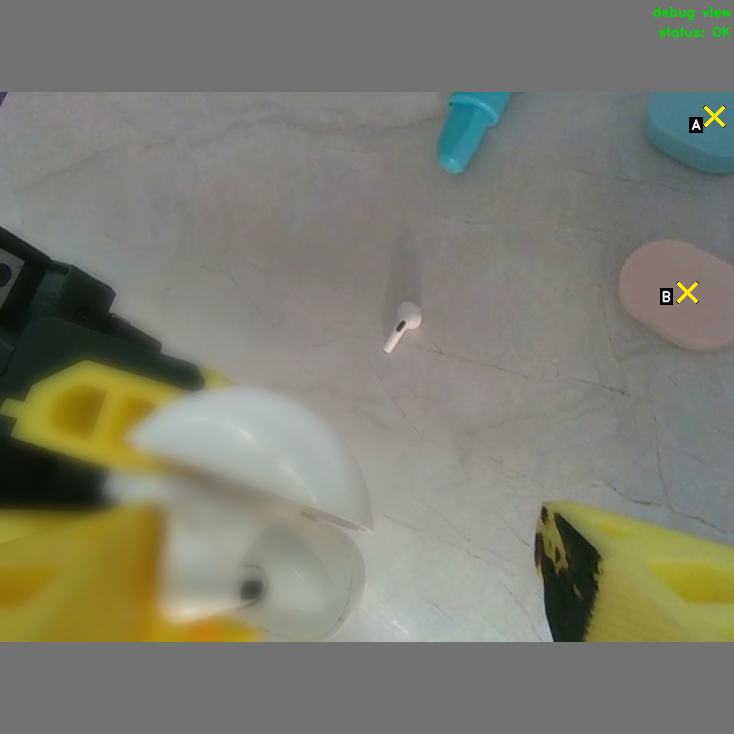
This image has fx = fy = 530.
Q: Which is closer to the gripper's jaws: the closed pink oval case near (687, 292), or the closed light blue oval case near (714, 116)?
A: closed pink oval case
